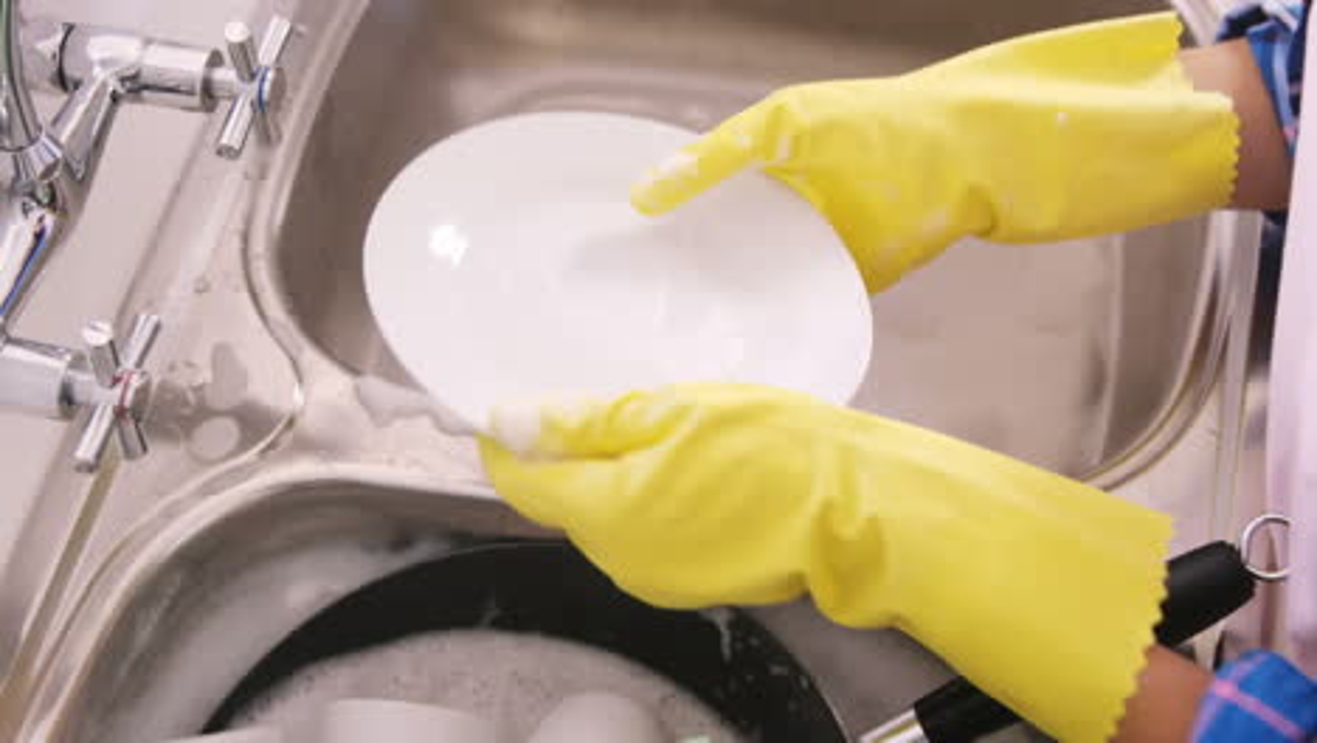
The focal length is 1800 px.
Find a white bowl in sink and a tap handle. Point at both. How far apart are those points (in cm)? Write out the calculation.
White bowl in sink: pixel (600, 271), depth ≈ 80.0 cm
Tap handle: pixel (116, 392), depth ≈ 71.6 cm
Difference across the image ≈ 19.8 cm
Depth difference = 80.0 - 71.6 = 8.4 cm
Distance = √(difference across the image² + depth difference²) = √(19.8² + 8.4²) = 21.5 cm
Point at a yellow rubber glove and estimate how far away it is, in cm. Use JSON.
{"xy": [983, 144], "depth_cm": 80.9}
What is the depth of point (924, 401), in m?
0.995
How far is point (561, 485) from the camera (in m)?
0.704
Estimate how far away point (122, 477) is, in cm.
80.2
